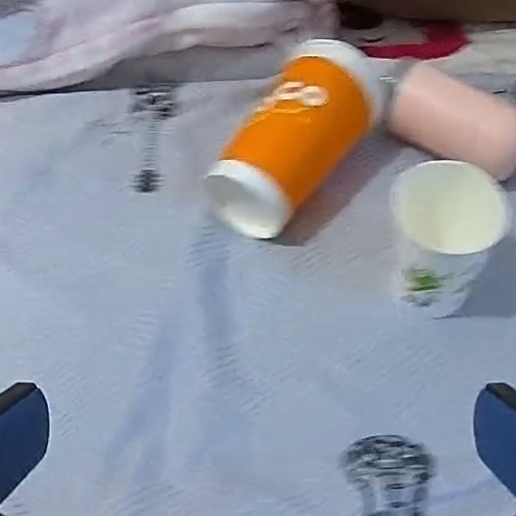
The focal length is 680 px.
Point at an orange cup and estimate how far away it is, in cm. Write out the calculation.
Position in the image: (328, 97)
Opposite edges: (234, 228), (360, 52)
Apparent span = sqrt((360 - 234)**2 + (228 - 52)**2) = 216 px
Real span ~ 15.4 cm
Distance = focal length * real span / apparent span = 680 * 15.4 / 216 = 48.5 cm
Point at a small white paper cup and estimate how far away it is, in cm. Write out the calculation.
Position in the image: (449, 211)
Opposite edges: (449, 160), (453, 312)
Apparent span = sqrt((453 - 449)**2 + (312 - 160)**2) = 152 px
Real span ~ 9.4 cm
Distance = focal length * real span / apparent span = 680 * 9.4 / 152 = 42.1 cm
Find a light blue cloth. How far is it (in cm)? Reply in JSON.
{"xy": [212, 374], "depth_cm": 38.9}
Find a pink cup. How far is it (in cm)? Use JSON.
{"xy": [438, 113], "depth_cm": 48.2}
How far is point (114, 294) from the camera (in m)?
0.430
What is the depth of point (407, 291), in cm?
40.8
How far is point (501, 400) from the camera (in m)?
0.127
